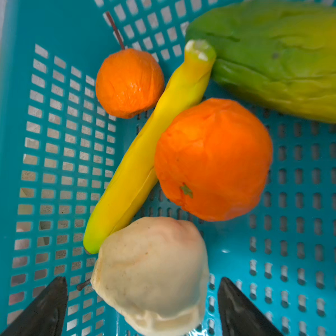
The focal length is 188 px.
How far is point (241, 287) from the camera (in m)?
0.137
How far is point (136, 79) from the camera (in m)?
0.142
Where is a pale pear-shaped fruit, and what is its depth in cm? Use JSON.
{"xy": [151, 262], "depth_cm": 10.7}
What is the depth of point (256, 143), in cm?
9.3
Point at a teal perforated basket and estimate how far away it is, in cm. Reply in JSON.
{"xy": [319, 204], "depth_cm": 12.3}
